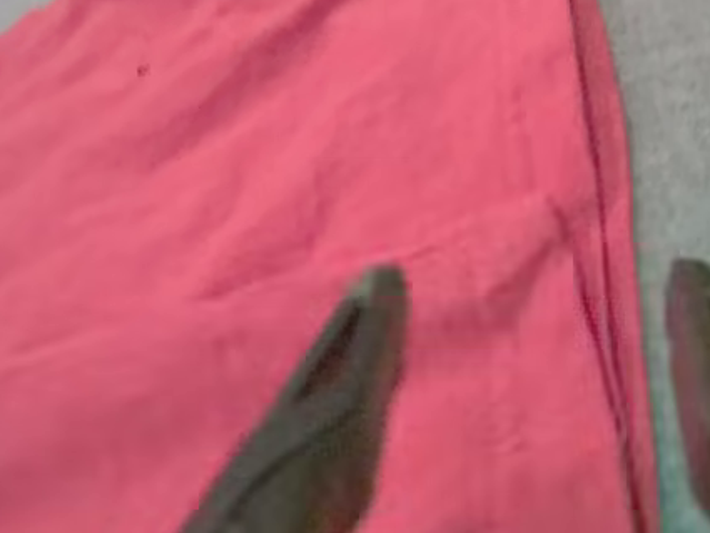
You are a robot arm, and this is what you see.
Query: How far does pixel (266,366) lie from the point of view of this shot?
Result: 15.2 centimetres.
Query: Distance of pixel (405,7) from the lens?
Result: 18.7 centimetres.
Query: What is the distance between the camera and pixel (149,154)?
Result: 20.1 centimetres.
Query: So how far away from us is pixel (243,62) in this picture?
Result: 19.6 centimetres.
